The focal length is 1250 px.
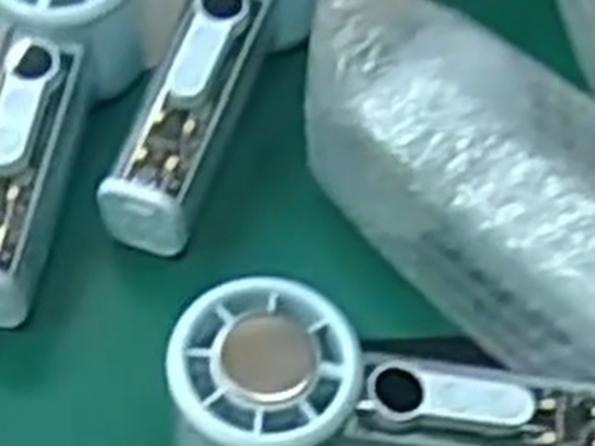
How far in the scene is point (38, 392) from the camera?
45.3 centimetres

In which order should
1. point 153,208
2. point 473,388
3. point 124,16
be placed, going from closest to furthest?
1. point 473,388
2. point 153,208
3. point 124,16

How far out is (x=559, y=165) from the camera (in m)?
0.40

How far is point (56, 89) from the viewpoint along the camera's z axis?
443 millimetres

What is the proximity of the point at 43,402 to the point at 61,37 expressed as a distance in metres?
0.13

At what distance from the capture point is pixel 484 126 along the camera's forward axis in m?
0.40

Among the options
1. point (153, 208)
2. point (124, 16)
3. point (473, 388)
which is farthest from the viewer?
point (124, 16)

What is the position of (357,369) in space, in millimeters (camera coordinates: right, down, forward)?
(18, 44, 371)

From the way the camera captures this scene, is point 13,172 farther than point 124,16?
No

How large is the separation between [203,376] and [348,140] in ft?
0.34

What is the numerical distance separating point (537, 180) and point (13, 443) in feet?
0.68

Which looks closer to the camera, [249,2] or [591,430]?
[591,430]

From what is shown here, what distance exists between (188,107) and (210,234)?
0.169 ft

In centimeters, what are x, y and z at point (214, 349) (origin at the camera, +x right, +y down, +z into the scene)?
(-2.4, 3.8, 36.8)

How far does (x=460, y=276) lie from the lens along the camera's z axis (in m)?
0.41

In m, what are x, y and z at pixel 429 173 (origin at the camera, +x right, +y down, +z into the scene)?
(0.043, -0.016, 0.407)

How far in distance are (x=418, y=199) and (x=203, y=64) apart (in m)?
0.09

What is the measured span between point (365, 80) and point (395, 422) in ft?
0.38

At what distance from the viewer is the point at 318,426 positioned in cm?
36.2

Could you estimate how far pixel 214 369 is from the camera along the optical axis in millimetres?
366

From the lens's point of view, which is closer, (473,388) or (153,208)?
(473,388)

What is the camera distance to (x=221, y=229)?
46.9 cm

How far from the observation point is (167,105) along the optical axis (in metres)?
0.44
